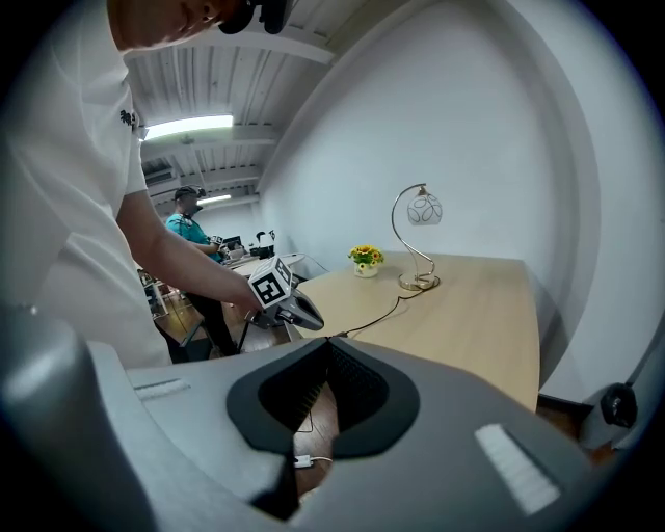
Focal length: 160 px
Work out whether pixel [281, 273] or the lamp located at [424, 211] is the more distant one. lamp located at [424, 211]
Determine whether pixel [401, 134] is located at a distance greater than 2000 mm from the camera. no
How far is pixel [309, 126] from me, looking through this camera? (in millimetres) 1516
Tell me how far into the scene pixel [241, 229] sits, measured from the camera. (in millimetres) 4537
Guess how far pixel [394, 282] is from the lens. (in millimetres) 667
